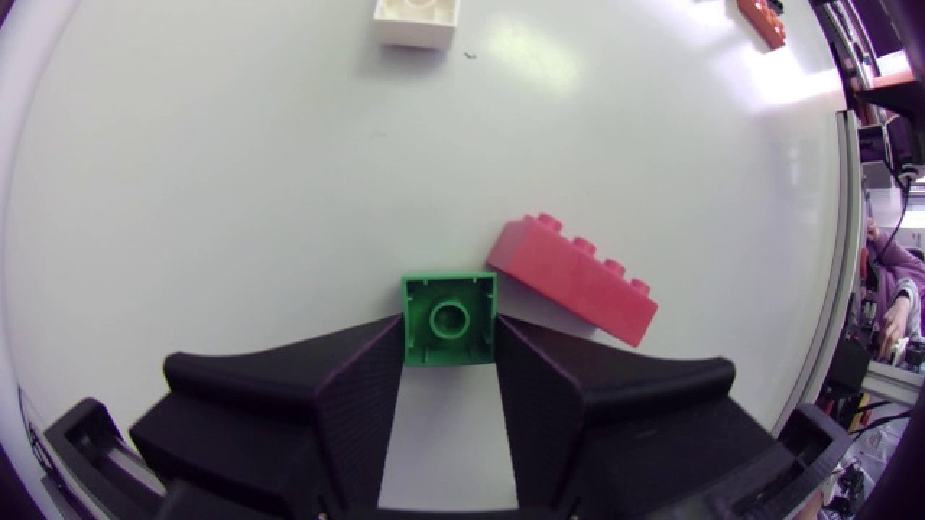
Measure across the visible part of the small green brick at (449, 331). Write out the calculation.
Actual size ≈ 3.1 cm
Edge pixels: (449, 275), (449, 366)
Apparent size = 366 − 275 = 91 px
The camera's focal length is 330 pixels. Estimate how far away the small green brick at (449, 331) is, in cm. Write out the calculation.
Depth = focal length × actual size ÷ apparent size = 330 × 3.1 ÷ 91 = 11.2 cm
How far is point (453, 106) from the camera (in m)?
0.128
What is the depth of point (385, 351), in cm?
8.4
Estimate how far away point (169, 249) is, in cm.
11.8
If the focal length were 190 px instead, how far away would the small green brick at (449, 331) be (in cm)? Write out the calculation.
Depth = focal length × actual size ÷ apparent size = 190 × 3.1 ÷ 91 = 6.5 cm
